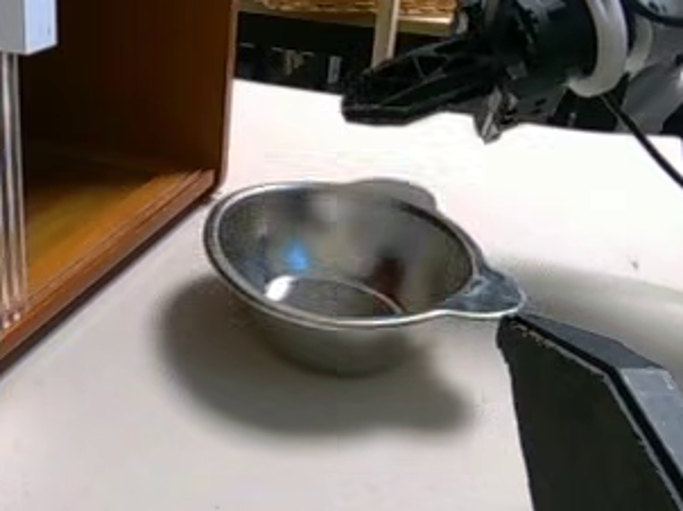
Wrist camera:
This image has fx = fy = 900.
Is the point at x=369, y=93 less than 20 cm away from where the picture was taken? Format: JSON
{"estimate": false}

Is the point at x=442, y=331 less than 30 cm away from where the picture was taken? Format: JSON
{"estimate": false}

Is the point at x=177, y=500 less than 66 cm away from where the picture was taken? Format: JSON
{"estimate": true}

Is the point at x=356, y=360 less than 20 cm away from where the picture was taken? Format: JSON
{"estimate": false}

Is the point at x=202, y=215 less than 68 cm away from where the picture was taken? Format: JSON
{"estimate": true}

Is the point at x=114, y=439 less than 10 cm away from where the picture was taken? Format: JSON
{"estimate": false}

